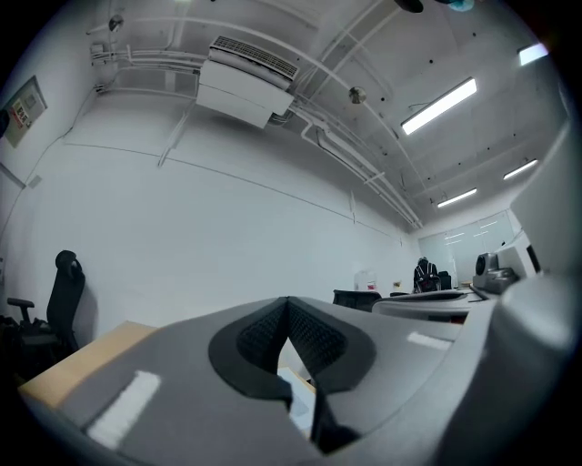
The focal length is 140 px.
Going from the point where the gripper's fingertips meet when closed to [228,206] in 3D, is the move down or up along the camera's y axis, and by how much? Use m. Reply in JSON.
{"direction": "up", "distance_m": 0.273}

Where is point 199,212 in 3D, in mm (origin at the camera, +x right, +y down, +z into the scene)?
(-732, -150, 1004)

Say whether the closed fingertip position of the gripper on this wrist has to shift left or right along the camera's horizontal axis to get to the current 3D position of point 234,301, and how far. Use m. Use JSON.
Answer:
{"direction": "left", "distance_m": 0.437}

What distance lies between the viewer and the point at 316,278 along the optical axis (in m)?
1.422

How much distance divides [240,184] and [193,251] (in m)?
0.753

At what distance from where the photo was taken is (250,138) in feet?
4.945

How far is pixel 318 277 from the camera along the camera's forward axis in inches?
57.02

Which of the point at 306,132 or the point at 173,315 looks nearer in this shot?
the point at 173,315

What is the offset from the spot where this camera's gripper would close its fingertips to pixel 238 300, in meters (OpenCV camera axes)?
(-0.406, 0.499, 0.870)

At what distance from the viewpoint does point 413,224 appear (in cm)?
347.6

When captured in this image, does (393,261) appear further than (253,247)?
Yes

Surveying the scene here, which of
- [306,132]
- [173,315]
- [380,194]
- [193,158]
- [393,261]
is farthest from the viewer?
[393,261]

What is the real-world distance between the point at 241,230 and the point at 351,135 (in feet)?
7.068

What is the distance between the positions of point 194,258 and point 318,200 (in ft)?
5.122

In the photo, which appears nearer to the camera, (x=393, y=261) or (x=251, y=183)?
(x=251, y=183)

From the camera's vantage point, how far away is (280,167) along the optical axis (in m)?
1.616

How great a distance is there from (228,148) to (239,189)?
542 mm

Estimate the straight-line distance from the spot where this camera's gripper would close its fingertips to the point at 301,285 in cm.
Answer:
129.9

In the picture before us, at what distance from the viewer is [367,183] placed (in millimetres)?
2128

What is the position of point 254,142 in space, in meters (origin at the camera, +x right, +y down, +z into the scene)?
(-0.438, -1.109, 1.521)

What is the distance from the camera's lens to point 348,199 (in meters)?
2.260

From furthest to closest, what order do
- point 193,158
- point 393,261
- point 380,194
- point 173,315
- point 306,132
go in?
point 393,261 → point 380,194 → point 306,132 → point 193,158 → point 173,315

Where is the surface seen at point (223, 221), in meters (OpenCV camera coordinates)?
(-0.556, -0.078, 1.092)

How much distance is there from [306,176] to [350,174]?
138.6 cm

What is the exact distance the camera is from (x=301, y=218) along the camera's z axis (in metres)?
1.553

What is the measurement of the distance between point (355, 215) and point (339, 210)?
41.8 cm

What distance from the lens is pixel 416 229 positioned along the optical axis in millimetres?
4405
